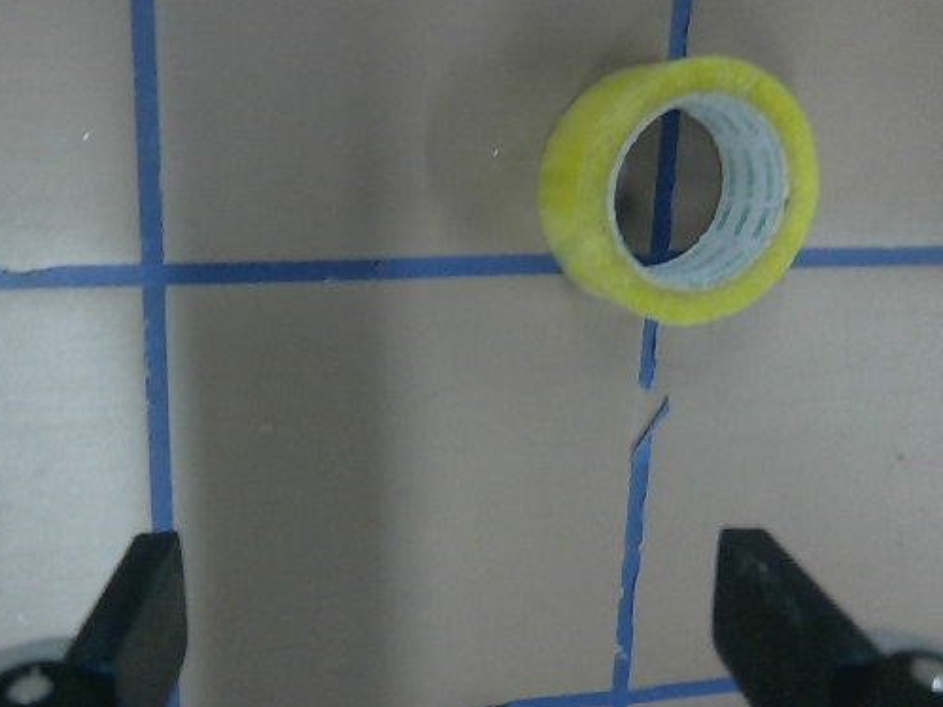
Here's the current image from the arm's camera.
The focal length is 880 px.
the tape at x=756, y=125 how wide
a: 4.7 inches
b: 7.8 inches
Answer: a
